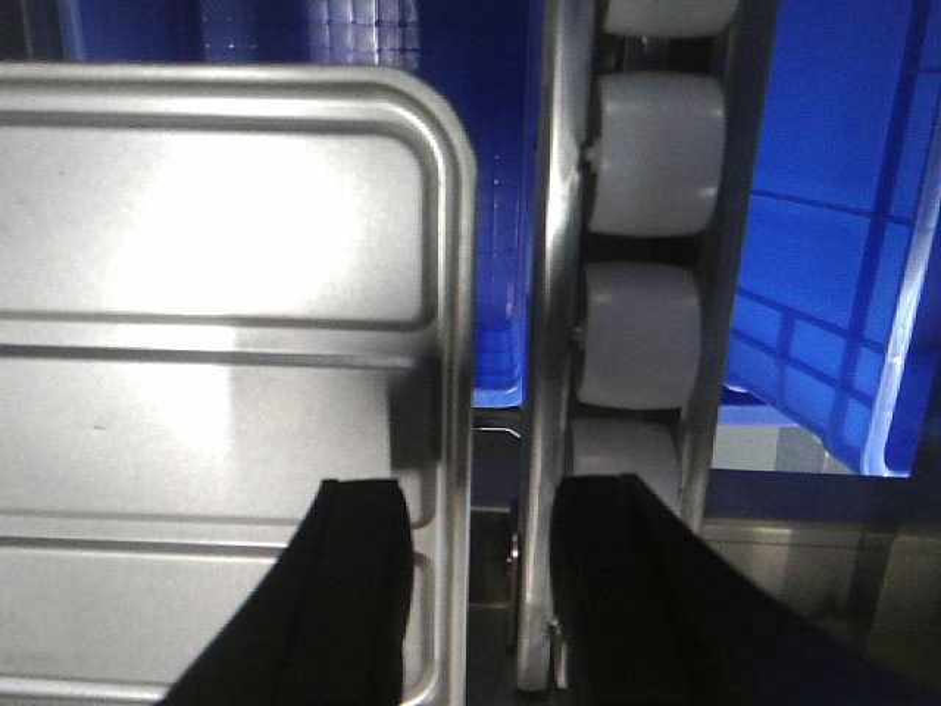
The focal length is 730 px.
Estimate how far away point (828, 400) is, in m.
0.40
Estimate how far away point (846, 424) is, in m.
0.39
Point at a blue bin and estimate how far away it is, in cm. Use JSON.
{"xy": [834, 243], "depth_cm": 39.4}
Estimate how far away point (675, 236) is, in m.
0.14
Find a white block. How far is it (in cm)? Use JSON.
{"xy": [655, 155], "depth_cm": 13.2}
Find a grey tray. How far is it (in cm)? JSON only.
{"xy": [237, 246], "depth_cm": 13.4}
